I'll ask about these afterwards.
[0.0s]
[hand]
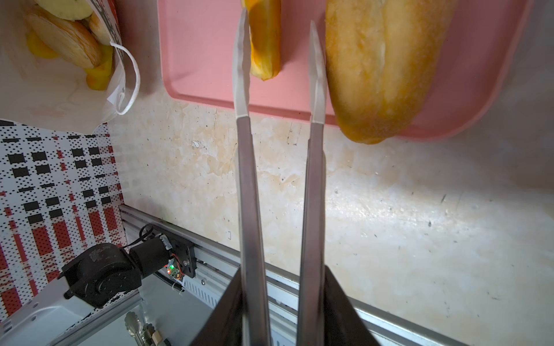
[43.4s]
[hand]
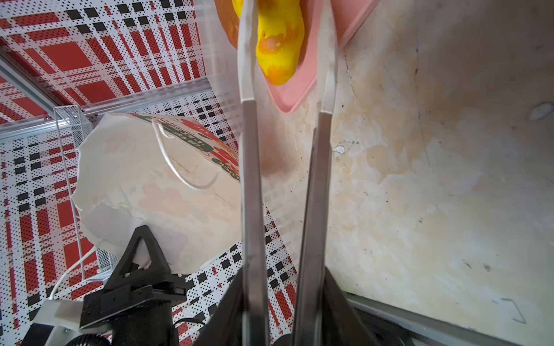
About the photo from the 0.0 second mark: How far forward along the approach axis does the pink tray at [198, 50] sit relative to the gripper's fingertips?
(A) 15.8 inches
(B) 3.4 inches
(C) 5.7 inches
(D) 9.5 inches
(D) 9.5 inches
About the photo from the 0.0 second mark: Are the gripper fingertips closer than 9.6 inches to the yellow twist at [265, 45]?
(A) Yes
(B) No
(A) Yes
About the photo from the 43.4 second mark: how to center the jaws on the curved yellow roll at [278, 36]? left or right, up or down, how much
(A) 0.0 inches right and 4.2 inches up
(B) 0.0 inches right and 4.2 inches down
(A) 0.0 inches right and 4.2 inches up
